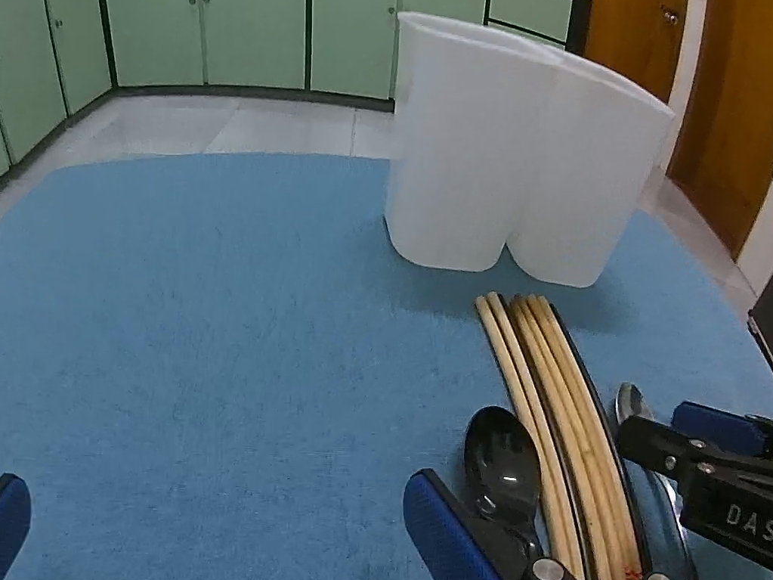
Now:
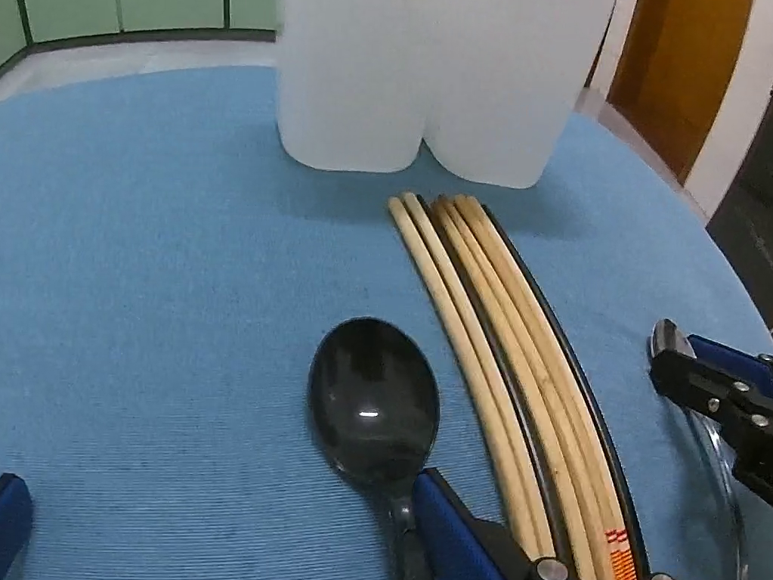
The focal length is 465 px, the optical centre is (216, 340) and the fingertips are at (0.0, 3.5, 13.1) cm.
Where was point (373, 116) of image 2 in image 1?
[469, 224]
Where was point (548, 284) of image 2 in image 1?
[598, 374]
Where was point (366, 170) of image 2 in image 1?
[459, 269]
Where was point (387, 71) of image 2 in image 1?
[483, 188]
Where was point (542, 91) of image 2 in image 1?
[606, 206]
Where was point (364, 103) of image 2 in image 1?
[463, 214]
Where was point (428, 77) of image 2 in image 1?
[514, 194]
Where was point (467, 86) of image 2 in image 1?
[544, 201]
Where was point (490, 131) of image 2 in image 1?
[560, 240]
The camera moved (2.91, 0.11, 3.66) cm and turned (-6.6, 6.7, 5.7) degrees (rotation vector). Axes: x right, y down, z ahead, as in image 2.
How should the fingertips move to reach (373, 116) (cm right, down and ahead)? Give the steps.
Same point in image 1: (469, 224)
Lens distortion: too large to triangulate
Depth by eye ~ 16.4 cm
Right of the camera ~ 6.4 cm
Down from the camera ~ -9.1 cm
Offset = (right, down, depth) - fingertips = (6.4, -9.1, 16.4) - (0.0, 3.5, 13.1) = (6.4, -12.6, 3.3) cm
Is that point where the fingertips would close? no
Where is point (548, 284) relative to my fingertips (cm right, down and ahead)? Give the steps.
Same point in image 1: (598, 374)
Lens distortion: too large to triangulate
Depth by eye ~ 15.2 cm
Right of the camera ~ 13.5 cm
Down from the camera ~ -2.3 cm
Offset = (right, down, depth) - fingertips = (13.5, -2.3, 15.2) - (0.0, 3.5, 13.1) = (13.5, -5.8, 2.1) cm
Is that point where the fingertips would close? no
